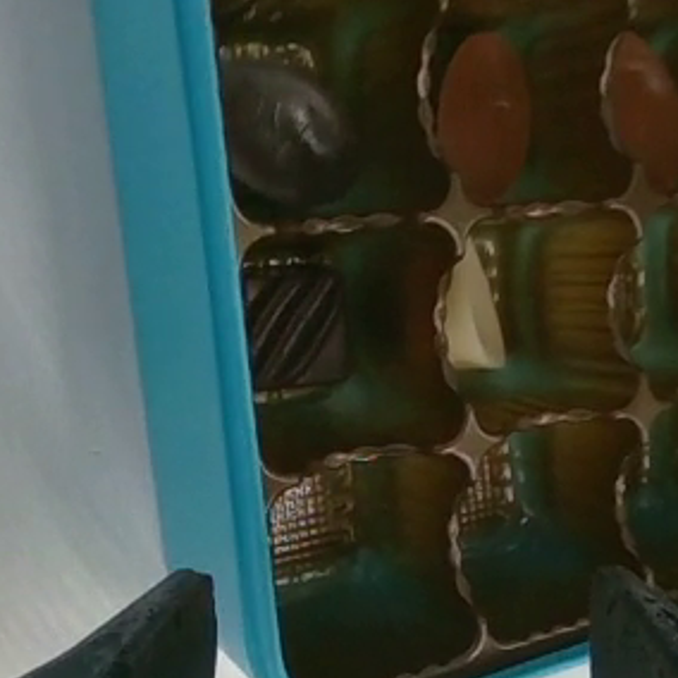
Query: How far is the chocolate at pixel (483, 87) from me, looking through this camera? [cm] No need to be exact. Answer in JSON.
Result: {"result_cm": 20}
